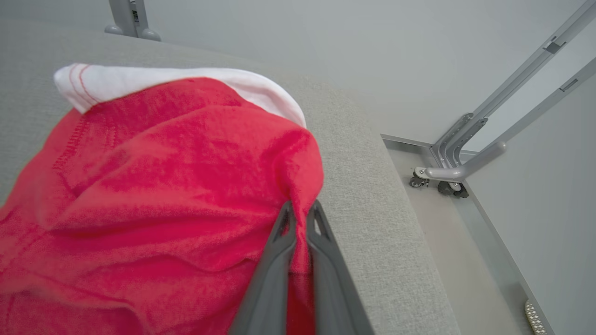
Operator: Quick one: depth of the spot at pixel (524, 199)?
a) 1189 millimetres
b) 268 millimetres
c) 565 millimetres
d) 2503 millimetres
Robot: c) 565 millimetres
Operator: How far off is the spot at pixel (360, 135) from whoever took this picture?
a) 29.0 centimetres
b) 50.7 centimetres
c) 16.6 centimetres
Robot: a) 29.0 centimetres
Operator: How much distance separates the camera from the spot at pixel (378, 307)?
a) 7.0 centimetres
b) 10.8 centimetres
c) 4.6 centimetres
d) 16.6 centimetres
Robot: d) 16.6 centimetres
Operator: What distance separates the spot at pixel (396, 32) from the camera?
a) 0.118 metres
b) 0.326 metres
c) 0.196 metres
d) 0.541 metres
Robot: d) 0.541 metres
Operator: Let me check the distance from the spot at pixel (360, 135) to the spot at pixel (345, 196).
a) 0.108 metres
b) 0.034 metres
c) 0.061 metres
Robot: a) 0.108 metres
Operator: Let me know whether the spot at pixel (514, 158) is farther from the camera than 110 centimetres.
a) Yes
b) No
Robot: b) No
